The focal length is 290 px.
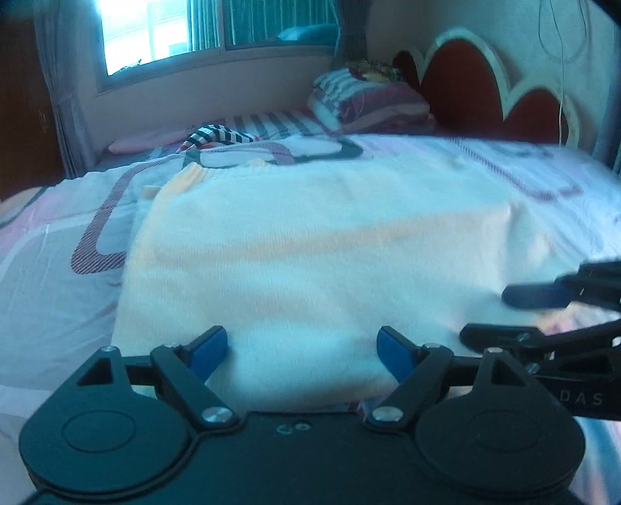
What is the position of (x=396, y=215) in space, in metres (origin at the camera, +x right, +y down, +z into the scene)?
(0.083, -0.045, 0.253)

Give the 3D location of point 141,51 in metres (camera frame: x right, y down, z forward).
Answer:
(-1.101, -1.435, 1.310)

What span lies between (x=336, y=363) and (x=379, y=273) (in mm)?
77

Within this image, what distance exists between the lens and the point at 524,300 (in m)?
0.163

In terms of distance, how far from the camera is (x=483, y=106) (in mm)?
1019

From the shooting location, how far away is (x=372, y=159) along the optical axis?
0.350m

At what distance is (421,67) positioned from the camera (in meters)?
1.318

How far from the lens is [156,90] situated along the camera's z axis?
4.517 feet

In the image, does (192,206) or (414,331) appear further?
(192,206)

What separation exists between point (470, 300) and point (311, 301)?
110 millimetres

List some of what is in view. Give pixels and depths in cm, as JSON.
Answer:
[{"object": "patterned bedsheet", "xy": [58, 248], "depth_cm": 22.8}, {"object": "pale cream-and-peach knit garment", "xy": [310, 248], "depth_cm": 21.6}]

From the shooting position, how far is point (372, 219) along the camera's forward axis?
0.247 meters

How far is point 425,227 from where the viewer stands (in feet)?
0.789

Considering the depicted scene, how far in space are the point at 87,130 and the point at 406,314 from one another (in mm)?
2054

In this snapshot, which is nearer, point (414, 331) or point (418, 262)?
point (414, 331)

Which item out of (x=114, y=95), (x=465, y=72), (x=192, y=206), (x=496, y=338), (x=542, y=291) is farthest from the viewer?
(x=114, y=95)

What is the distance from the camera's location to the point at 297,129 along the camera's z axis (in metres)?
1.313

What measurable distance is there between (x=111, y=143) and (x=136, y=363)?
6.330 feet
